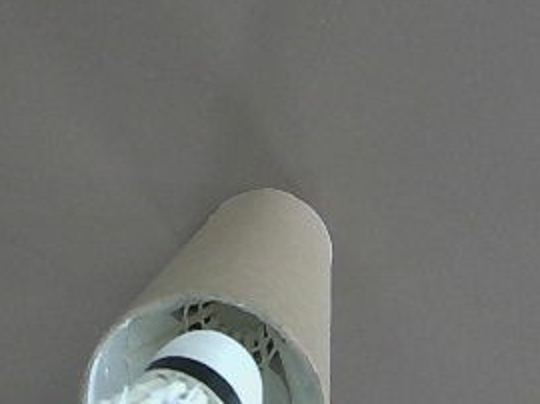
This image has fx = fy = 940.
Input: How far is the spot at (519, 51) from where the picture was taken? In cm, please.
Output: 45.7 centimetres.
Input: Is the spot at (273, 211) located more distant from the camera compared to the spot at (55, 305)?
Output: No.
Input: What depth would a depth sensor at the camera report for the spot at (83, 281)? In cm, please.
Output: 48.7 centimetres.
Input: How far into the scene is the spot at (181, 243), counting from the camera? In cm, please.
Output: 48.0 centimetres.
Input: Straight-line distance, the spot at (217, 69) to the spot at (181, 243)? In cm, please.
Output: 9.0 centimetres.
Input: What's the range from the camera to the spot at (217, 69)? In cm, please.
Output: 46.8 centimetres.
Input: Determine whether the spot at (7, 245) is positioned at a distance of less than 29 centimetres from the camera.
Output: No.
